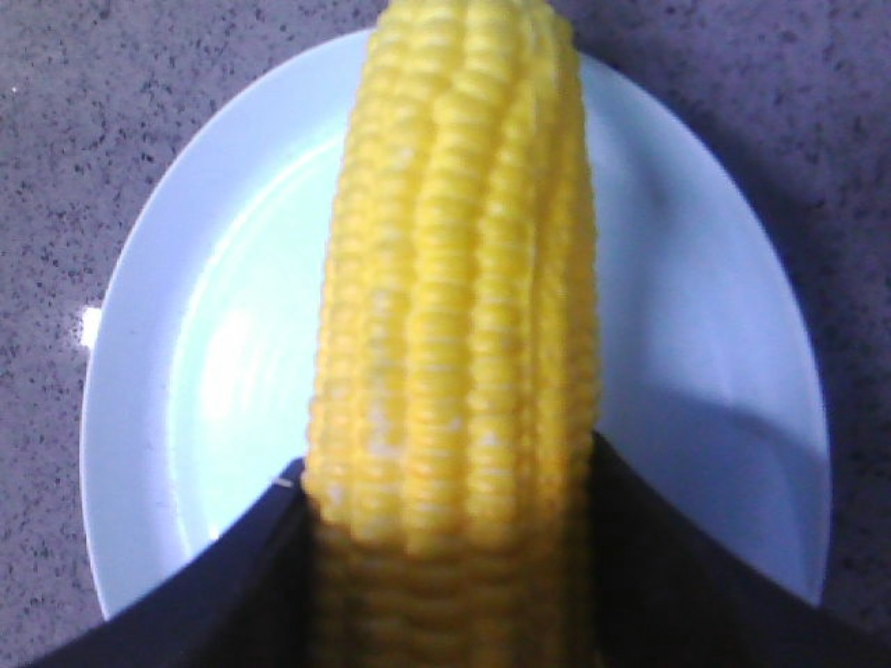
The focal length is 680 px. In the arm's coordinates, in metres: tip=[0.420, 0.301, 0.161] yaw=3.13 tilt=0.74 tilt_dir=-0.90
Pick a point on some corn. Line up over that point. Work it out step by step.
Corn: pixel (453, 414)
Where the gripper would land: (547, 492)
Error right in the picture ≈ 0.015 m (measured in the arm's xy plane; from this camera angle, the point appears left of the landing spot)
Error up in the picture ≈ 0.014 m
Picture right, in the arm's axes = (cos(yaw), sin(yaw)) = (cos(3.13), sin(3.13)) = (-1.000, 0.012)
Picture up, in the arm's axes = (-sin(yaw), cos(yaw)) = (-0.012, -1.000)
Move = error right × picture right + error up × picture up = 0.015 × (-1.000, 0.012) + 0.014 × (-0.012, -1.000) = (-0.015, -0.014) m
New position = tip + move = (0.420, 0.301) + (-0.015, -0.014) = (0.405, 0.287) m
Distance to move = √((-0.015)² + (-0.014)²) = 0.021 m
Lined up to begin with (within 0.02 m)? 0.021 ≥ 0.02, so no
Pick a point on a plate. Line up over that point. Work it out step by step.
Plate: pixel (199, 379)
Where the gripper would land: (547, 492)
Error right in the picture ≈ -0.102 m
Error up in the picture ≈ 0.031 m
Picture right, in the arm's axes = (cos(yaw), sin(yaw)) = (cos(3.13), sin(3.13)) = (-1.000, 0.012)
Picture up, in the arm's axes = (-sin(yaw), cos(yaw)) = (-0.012, -1.000)
Move = error right × picture right + error up × picture up = -0.102 × (-1.000, 0.012) + 0.031 × (-0.012, -1.000) = (0.102, -0.032) m
New position = tip + move = (0.420, 0.301) + (0.102, -0.032) = (0.522, 0.269) m
Distance to move = √(0.102² + (-0.032)²) = 0.107 m
Lined up to begin with (within 0.02 m)? 0.107 ≥ 0.02, so no
